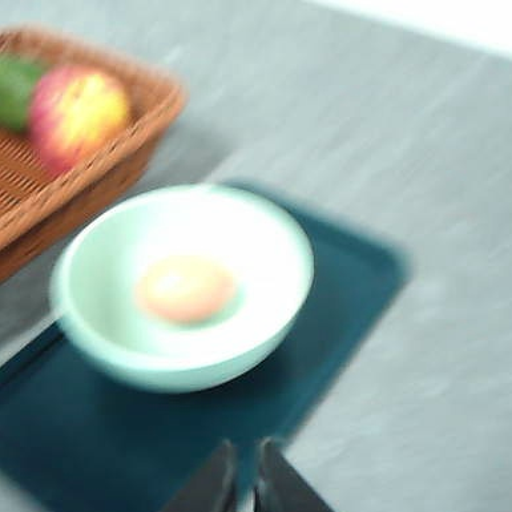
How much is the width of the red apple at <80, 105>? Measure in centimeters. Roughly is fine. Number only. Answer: 7
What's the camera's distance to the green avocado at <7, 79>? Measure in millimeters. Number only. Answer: 448
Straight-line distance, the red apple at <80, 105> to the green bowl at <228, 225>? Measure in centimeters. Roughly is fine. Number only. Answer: 14
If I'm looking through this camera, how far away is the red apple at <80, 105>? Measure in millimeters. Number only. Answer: 402
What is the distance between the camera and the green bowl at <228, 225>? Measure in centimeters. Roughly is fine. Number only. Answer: 36
